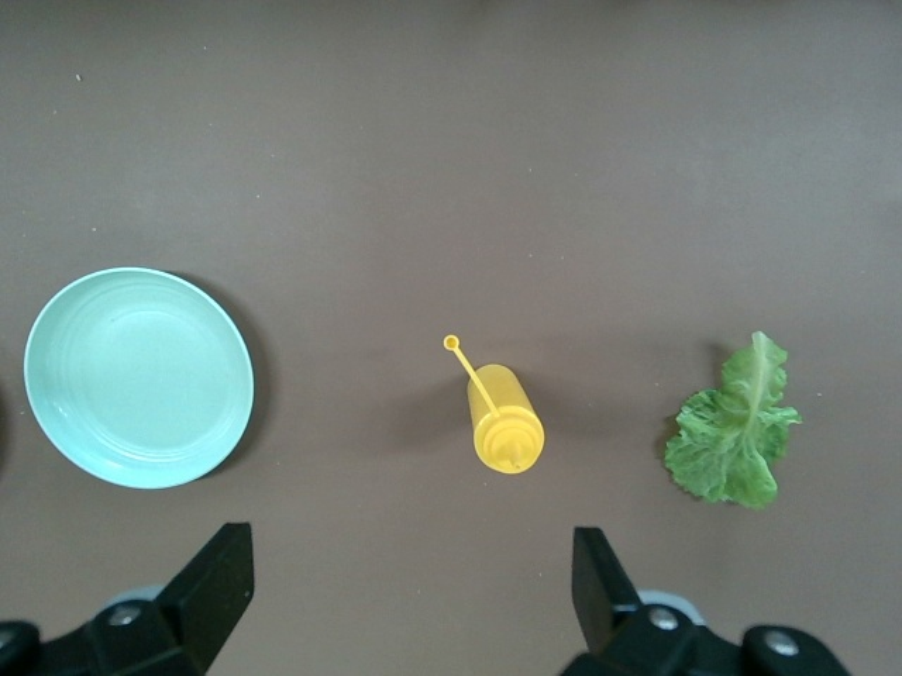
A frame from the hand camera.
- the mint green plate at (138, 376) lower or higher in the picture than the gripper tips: Higher
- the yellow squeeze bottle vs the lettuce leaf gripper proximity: The yellow squeeze bottle
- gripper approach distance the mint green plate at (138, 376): 33.3 centimetres
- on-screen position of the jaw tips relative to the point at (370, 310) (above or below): Below
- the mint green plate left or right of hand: Left
